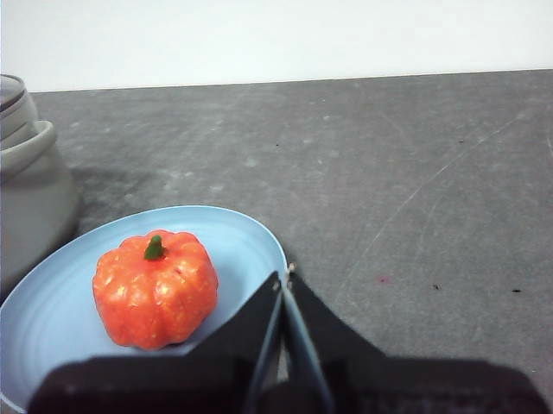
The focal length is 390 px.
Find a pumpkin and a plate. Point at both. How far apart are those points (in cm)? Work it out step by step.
Pumpkin: pixel (156, 289), depth: about 23.0 cm
Plate: pixel (52, 310), depth: about 29.1 cm
Offset across the image: about 10.1 cm
Depth offset = 29.1 - 23.0 = 6.1 cm
Straight-line distance = sqrt(offset across the image^2 + depth offset^2) = sqrt(10.1^2 + 6.1^2) = 11.8 cm
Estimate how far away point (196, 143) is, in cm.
53.8
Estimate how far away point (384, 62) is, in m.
0.70
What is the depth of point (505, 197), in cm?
35.9
